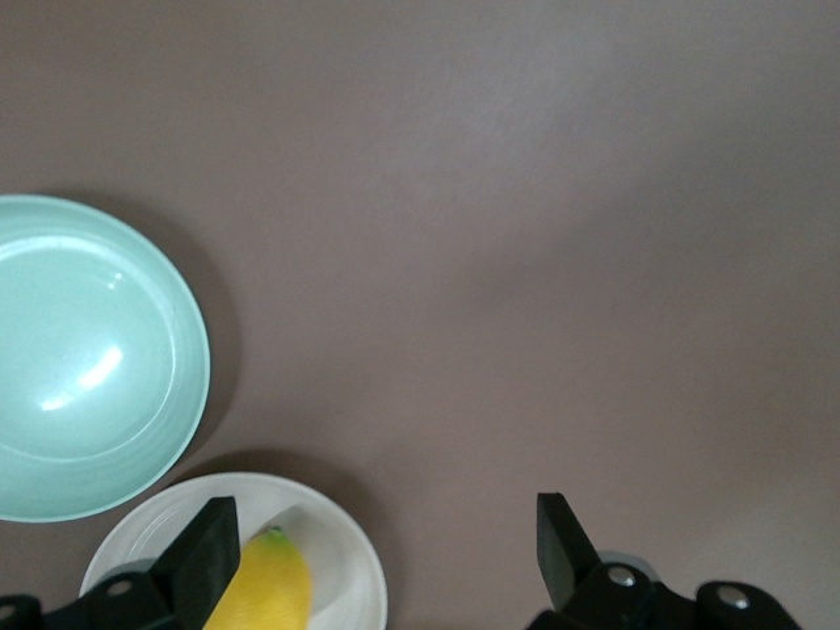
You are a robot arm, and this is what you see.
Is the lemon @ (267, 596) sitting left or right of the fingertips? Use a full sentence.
Relative to my fingers, the lemon @ (267, 596) is on my left.
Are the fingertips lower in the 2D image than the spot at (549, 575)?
No.
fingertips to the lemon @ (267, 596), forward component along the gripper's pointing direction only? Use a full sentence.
Along where the gripper points, the separation between its tips and the lemon @ (267, 596) is 4.2 inches.
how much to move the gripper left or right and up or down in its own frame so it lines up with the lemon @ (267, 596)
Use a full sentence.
Aligning the claw with the lemon @ (267, 596) in the end effector's frame takes 3.0 inches to the left and 4.3 inches down.
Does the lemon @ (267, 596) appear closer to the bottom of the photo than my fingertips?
Yes.
